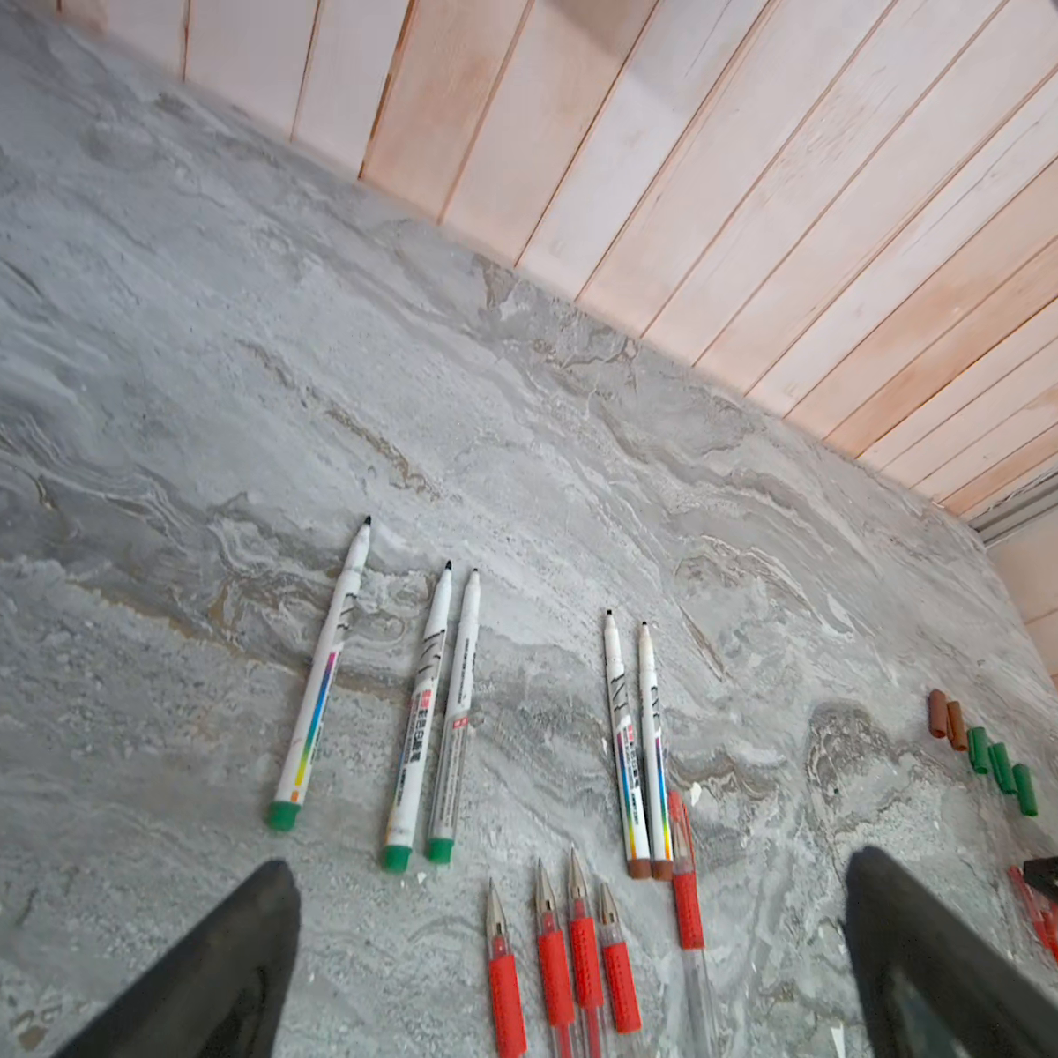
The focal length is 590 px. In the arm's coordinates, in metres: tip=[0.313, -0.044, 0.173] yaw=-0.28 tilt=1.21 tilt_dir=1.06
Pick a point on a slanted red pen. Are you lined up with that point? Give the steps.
Slanted red pen: pixel (549, 938)
Going straight down, the gripper lands at: (331, 968)
Error right in the picture ≈ 0.083 m
Error up in the picture ≈ 0.012 m
Picture right, in the arm's axes = (cos(yaw), sin(yaw)) = (cos(-0.28), sin(-0.28)) = (0.961, -0.276)
Picture up, in the arm's axes = (-sin(yaw), cos(yaw)) = (0.276, 0.961)
Move = error right * picture right + error up * picture up = 0.083 * (0.961, -0.276) + 0.012 * (0.276, 0.961) = (0.083, -0.011) m
New position = tip + move = (0.313, -0.044) + (0.083, -0.011) = (0.396, -0.055) m
Distance to move = sqrt(0.083^2 + (-0.011)^2) = 0.084 m
Lined up (within 0.02 m)? 0.084 >= 0.02, so no
